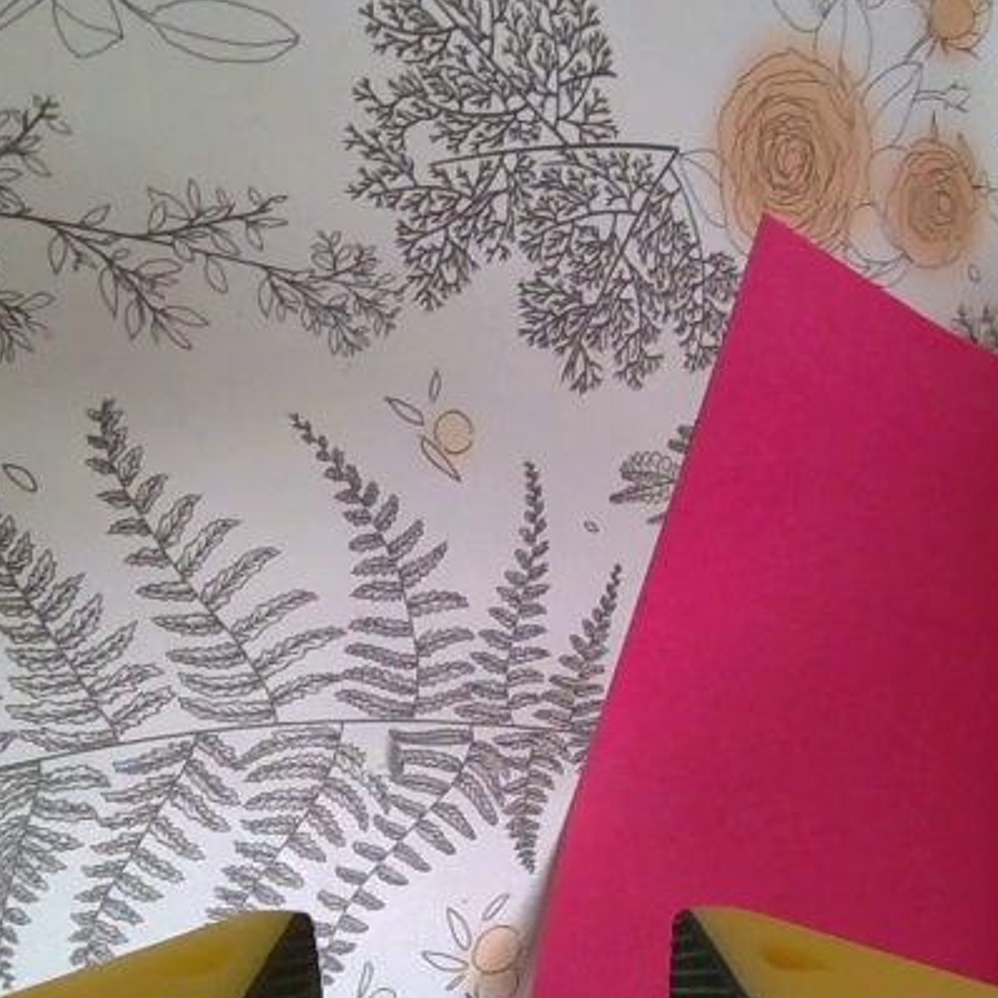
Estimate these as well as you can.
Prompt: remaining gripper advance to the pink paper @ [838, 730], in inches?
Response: 4.2 inches

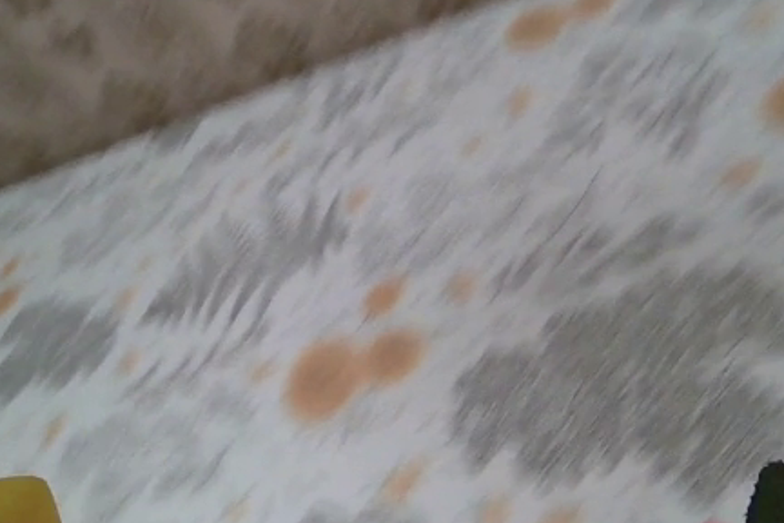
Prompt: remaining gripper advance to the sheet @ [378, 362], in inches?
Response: 9.3 inches

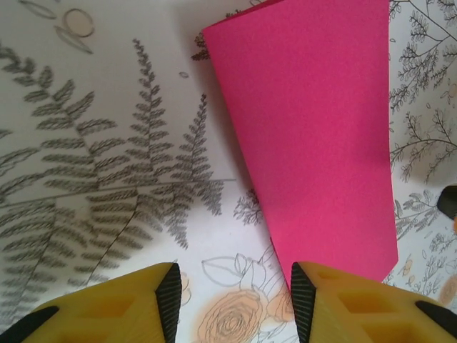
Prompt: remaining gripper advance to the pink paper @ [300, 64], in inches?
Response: 2.0 inches

